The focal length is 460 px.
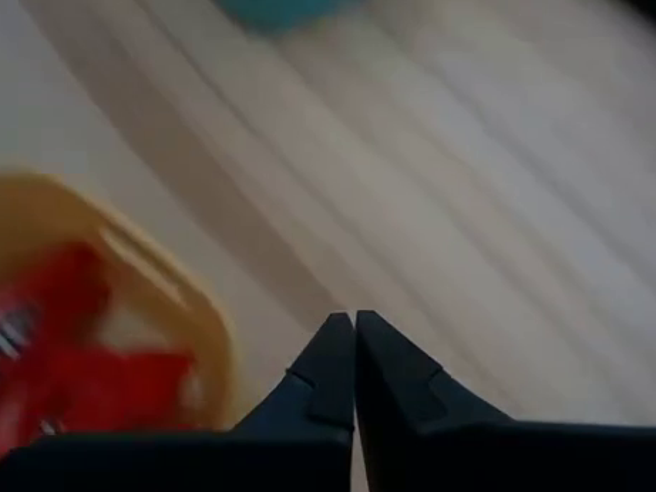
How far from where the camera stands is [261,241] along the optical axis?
19.4 cm

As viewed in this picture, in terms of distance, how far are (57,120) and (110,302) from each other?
0.325ft

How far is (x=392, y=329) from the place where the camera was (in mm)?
96

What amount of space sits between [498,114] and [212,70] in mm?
144

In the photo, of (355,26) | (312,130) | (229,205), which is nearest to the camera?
(229,205)

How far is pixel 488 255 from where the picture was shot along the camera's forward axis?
0.668ft

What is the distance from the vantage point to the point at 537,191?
0.723ft

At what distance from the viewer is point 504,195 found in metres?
0.217

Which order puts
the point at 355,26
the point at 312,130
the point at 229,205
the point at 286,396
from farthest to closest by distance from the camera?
the point at 355,26, the point at 312,130, the point at 229,205, the point at 286,396

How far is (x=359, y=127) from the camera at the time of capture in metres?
0.224

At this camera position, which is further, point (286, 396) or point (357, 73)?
point (357, 73)

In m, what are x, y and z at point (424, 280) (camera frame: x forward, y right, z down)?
(0.195, 0.040, 0.015)

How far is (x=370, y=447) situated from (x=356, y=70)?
0.657ft

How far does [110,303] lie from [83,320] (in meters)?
0.013

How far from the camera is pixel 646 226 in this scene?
21.9 centimetres

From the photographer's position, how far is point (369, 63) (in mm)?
241

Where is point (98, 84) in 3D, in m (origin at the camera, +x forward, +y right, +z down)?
(0.216, -0.111, -0.078)

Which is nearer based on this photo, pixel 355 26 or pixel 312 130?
pixel 312 130

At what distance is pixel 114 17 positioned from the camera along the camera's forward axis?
23.4 centimetres

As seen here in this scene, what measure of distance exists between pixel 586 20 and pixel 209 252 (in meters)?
0.251

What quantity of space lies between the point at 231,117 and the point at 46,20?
0.114m

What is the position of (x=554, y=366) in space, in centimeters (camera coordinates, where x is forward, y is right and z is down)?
(18.7, 8.9, 4.8)

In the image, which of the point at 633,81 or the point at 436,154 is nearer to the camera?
the point at 436,154
